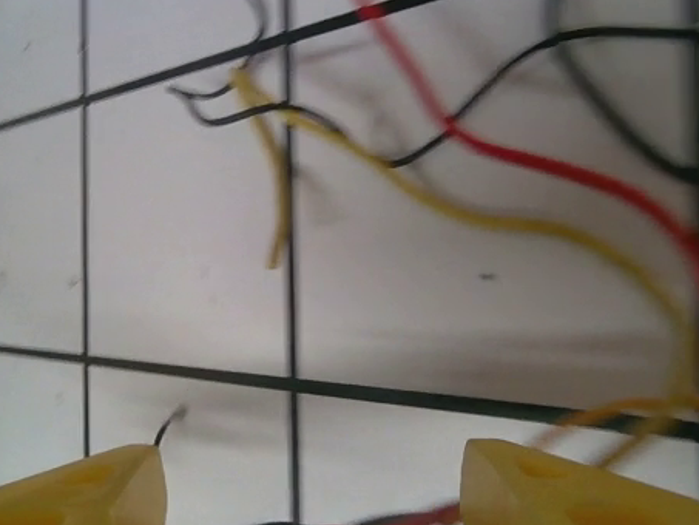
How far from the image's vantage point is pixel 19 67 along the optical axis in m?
0.25

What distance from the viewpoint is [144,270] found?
20.8 centimetres

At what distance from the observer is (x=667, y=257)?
0.12 m

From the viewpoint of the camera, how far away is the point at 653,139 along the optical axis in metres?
0.13

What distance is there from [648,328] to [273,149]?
0.351 ft

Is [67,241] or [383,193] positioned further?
[67,241]

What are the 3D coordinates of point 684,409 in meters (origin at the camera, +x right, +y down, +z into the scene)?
(0.065, 0.029, 0.124)

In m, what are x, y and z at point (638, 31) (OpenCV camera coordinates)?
(0.059, -0.047, 0.127)

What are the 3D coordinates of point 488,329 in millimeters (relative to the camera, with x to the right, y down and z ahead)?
(32, 15, 144)

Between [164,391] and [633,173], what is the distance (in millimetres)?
154

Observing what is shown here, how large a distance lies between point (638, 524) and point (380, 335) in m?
0.09

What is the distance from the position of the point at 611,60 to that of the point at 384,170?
0.06m

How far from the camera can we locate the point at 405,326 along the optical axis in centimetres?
15.5

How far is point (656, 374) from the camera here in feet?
0.41

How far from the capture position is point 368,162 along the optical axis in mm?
161

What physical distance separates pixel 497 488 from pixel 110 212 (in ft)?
0.60

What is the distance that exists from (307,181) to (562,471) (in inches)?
4.35

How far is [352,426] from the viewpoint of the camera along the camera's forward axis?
0.536 feet

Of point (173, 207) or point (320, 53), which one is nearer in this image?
point (320, 53)

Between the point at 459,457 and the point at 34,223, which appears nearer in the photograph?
the point at 459,457

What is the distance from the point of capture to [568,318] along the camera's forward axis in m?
0.14

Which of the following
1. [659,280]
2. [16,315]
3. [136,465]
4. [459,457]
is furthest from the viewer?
[16,315]

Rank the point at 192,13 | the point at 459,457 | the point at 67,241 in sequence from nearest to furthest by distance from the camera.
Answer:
the point at 459,457
the point at 192,13
the point at 67,241
